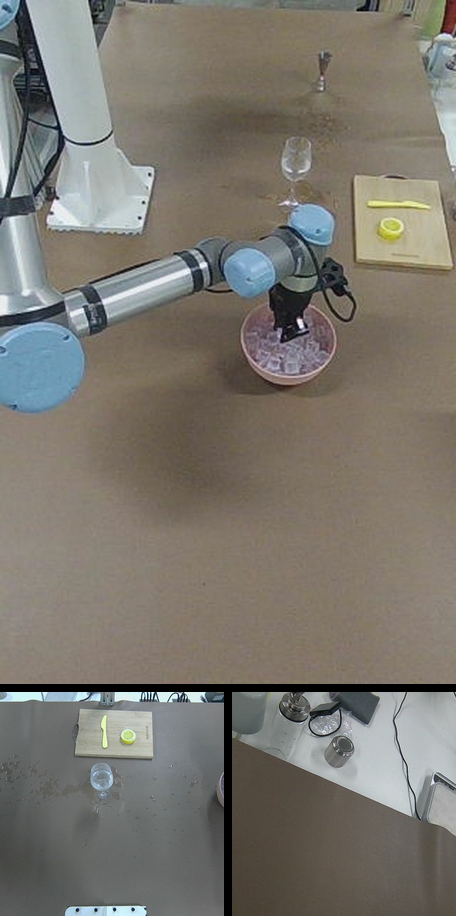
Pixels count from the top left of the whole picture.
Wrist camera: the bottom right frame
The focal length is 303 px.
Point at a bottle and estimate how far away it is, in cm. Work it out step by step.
Pixel: (292, 713)
Edges: (276, 713), (303, 724)
Size in pixels = √((303 - 276)² + (724 - 713)²) = 29 px
Actual size ≈ 4.9 cm
Depth = focal length × actual size / size in pixels = 303 × 4.9 / 29 = 51.2 cm
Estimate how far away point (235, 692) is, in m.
0.477
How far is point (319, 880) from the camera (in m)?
0.477
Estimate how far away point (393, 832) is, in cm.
58.0
